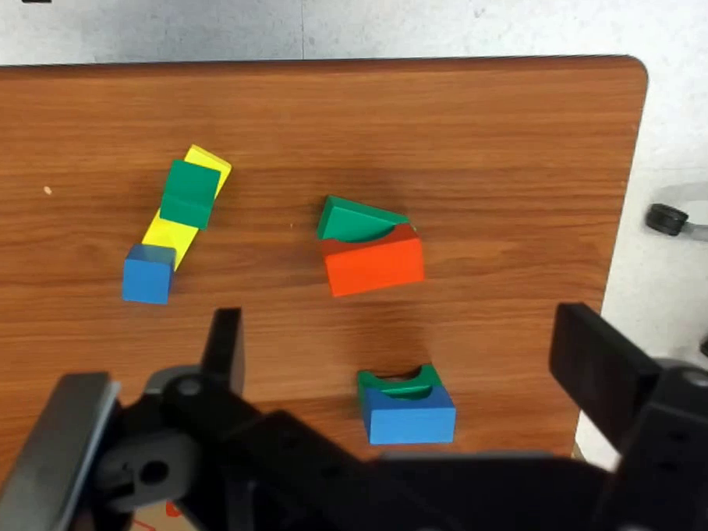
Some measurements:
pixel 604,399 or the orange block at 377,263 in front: Pixel 604,399
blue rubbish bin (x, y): Not visible
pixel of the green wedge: 359,217
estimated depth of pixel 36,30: 106.3 centimetres
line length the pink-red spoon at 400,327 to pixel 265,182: Pink-red spoon not visible
